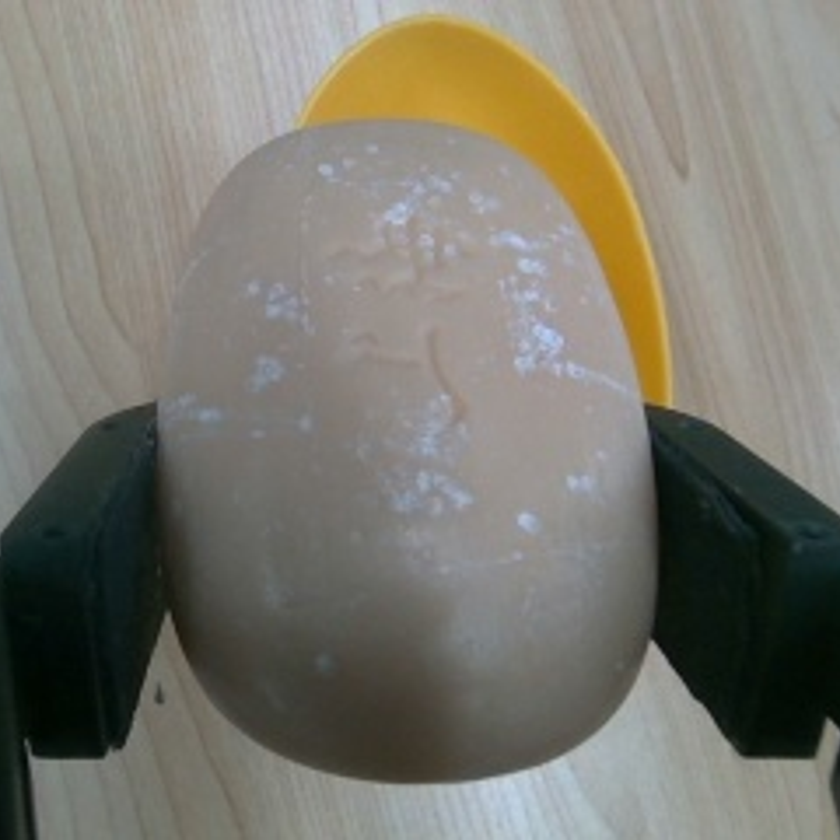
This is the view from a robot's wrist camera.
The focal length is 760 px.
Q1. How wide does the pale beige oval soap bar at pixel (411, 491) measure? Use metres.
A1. 0.052 metres

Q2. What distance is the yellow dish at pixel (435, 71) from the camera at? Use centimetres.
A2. 15.1 centimetres

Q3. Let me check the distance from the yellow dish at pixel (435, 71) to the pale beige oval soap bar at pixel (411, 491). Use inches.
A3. 4.4 inches

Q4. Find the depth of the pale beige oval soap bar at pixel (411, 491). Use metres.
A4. 0.071 metres

